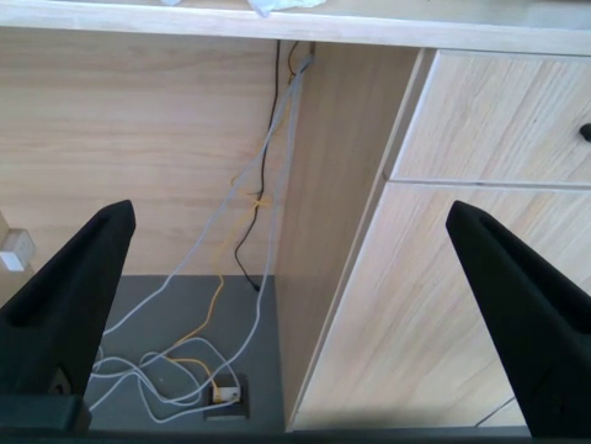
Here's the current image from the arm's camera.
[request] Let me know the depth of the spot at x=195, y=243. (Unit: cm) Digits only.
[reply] 115.5
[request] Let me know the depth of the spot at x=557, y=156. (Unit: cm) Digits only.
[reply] 37.5
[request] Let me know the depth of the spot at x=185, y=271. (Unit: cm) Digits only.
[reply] 124.6
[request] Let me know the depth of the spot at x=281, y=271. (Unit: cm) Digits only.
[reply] 111.0
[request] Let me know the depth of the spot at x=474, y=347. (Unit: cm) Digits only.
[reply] 64.3
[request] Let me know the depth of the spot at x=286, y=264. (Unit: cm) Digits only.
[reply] 103.0
